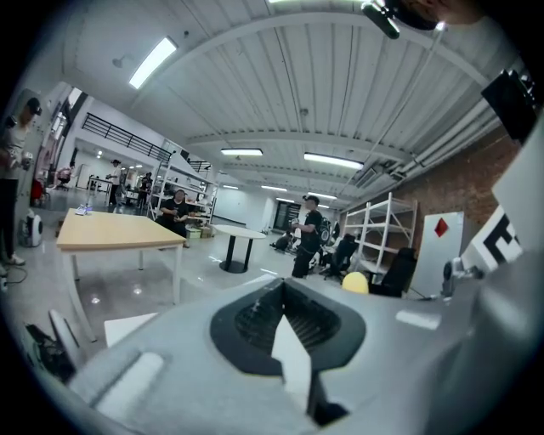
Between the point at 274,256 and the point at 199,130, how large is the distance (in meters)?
3.68

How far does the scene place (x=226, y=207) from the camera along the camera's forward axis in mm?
4729

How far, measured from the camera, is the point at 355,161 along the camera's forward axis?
6.291 ft

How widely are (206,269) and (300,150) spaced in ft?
9.85

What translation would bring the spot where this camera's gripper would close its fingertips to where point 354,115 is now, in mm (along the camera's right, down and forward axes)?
(1096, -1443, 1217)

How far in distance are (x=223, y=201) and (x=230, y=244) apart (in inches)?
125.26

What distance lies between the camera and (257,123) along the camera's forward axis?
6.678ft

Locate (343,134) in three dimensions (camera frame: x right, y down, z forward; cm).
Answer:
(115.2, -136.8, 178.0)

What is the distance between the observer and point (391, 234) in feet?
7.25

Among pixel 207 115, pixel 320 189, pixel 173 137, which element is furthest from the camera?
pixel 320 189

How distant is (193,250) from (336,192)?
439.6 centimetres

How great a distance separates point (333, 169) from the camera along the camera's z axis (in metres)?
3.11

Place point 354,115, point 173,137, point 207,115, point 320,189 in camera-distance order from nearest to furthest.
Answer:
point 354,115
point 207,115
point 173,137
point 320,189

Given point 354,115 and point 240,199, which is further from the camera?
point 240,199

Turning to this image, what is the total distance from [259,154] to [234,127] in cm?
77.9

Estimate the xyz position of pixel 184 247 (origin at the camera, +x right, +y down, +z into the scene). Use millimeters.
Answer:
(-1891, 667, 2315)

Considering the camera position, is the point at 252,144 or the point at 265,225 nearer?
the point at 252,144

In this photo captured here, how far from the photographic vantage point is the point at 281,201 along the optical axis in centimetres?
481.5

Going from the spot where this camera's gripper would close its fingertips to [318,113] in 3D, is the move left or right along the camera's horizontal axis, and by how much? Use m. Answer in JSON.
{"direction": "right", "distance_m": 0.621}

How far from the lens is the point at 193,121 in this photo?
2.11m

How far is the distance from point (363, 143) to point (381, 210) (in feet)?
4.61

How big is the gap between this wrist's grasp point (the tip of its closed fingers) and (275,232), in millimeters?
4819

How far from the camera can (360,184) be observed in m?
2.90

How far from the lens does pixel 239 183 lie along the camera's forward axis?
4.43 meters

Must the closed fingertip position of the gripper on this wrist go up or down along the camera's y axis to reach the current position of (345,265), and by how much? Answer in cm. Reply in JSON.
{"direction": "down", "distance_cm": 98.5}

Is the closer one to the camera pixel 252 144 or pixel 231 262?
pixel 231 262

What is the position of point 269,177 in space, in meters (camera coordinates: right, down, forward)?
(-0.213, -1.339, 4.375)
